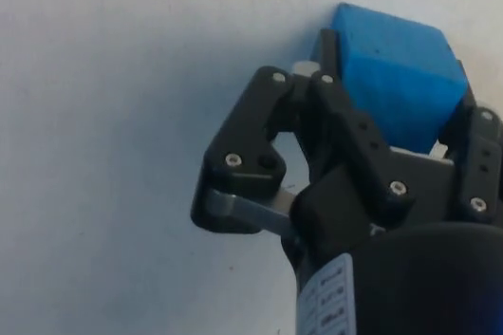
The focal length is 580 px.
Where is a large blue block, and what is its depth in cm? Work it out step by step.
Position in the image: (403, 76)
Edges: (341, 66), (459, 99)
Size in pixels = sqrt((459 - 341)^2 + (99 - 66)^2) = 123 px
Physical size: about 4.6 cm
Distance from the camera = focal length * physical size / size in pixels = 580 * 4.6 / 123 = 21.7 cm
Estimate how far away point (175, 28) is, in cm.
25.3
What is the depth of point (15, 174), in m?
0.297
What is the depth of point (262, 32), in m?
0.257
